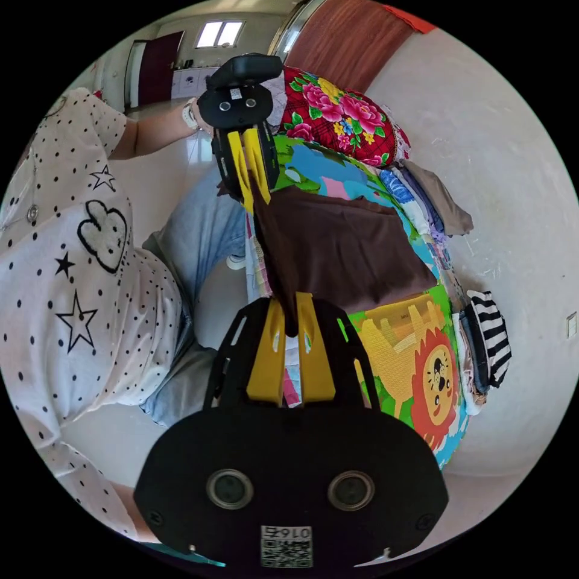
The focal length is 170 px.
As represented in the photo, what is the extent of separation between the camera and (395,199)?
30.05 inches

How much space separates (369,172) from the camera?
0.78 metres

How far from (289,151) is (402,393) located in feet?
3.06

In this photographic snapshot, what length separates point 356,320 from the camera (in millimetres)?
381

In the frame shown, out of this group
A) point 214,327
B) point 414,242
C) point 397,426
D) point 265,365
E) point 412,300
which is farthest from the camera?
point 214,327

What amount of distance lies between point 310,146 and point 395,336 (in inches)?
34.53

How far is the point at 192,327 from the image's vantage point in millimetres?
470

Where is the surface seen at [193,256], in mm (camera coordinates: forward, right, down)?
(467, -305, -124)

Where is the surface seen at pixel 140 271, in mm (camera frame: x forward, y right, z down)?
(276, -324, -54)

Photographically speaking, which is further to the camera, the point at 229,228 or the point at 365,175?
the point at 365,175

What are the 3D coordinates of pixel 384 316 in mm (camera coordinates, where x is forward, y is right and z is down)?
(417, 248, 55)

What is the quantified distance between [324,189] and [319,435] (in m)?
0.66

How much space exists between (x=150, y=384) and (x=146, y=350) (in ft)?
0.33

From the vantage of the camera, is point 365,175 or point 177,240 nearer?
point 177,240

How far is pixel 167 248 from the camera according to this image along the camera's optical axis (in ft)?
1.38

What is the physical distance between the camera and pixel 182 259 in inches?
17.64

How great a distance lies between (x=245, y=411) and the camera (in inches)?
1.92

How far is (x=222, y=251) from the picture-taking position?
0.60 metres

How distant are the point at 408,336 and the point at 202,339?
0.98m

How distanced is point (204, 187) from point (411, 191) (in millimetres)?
982

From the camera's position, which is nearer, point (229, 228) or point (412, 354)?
point (412, 354)

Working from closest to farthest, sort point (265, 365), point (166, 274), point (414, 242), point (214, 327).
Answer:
point (265, 365) → point (166, 274) → point (414, 242) → point (214, 327)

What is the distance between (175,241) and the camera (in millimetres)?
425
